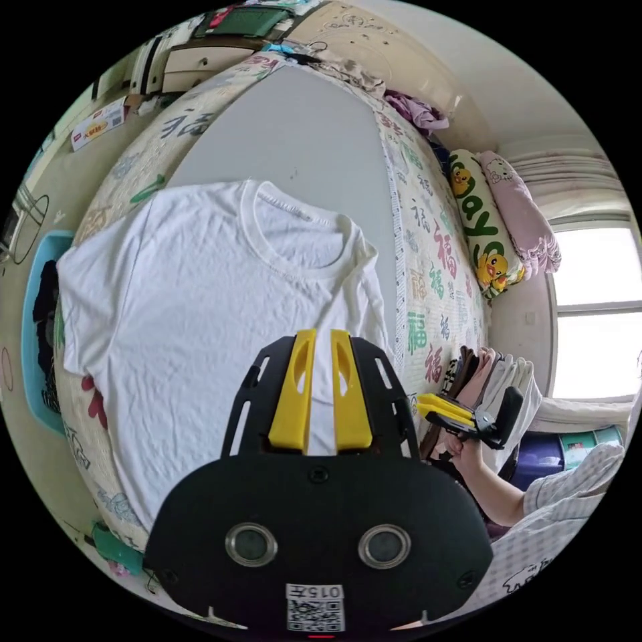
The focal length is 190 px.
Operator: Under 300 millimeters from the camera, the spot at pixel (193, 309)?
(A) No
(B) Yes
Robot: B
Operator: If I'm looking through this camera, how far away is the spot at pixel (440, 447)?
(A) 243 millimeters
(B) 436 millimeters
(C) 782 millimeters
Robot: B
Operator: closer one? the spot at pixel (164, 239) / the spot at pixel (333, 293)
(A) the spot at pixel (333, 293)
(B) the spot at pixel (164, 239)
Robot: B
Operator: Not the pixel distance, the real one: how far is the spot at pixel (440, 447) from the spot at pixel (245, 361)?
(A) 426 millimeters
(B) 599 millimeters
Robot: B
